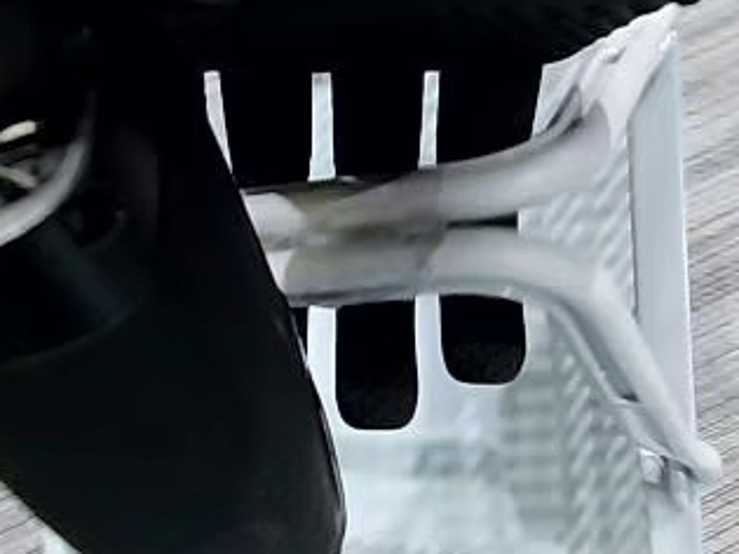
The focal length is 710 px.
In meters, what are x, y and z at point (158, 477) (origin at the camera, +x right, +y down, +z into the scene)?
(-0.020, 0.019, 0.067)

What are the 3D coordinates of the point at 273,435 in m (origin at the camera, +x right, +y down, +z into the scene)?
(-0.010, 0.016, 0.071)

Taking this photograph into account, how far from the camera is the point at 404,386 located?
12.9 centimetres

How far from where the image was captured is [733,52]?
819mm

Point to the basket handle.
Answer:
[430,210]

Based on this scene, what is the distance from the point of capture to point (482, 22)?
0.202 feet

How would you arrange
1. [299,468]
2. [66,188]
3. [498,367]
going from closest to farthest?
[66,188] < [299,468] < [498,367]

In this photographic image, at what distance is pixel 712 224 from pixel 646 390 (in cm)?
65.0

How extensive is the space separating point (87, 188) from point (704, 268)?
2.389ft

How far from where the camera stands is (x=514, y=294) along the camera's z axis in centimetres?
9.8

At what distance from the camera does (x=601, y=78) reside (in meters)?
0.125

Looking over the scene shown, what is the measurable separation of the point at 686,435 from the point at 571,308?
3.21 inches

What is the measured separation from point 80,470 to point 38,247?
25mm

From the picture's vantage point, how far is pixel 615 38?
12.5cm

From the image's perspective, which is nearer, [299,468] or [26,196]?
[26,196]

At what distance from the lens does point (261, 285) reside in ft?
0.221

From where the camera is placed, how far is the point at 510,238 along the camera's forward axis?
0.095m

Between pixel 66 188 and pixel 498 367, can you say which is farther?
pixel 498 367
